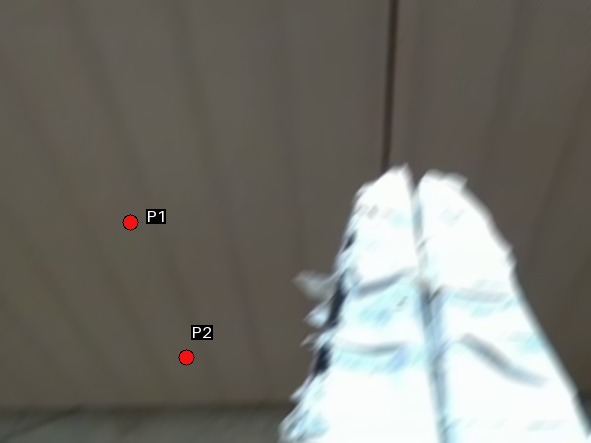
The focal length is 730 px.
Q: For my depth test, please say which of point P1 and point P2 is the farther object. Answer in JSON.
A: {"result": "point P2"}
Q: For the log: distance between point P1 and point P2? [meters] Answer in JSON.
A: {"result_m": 0.201}
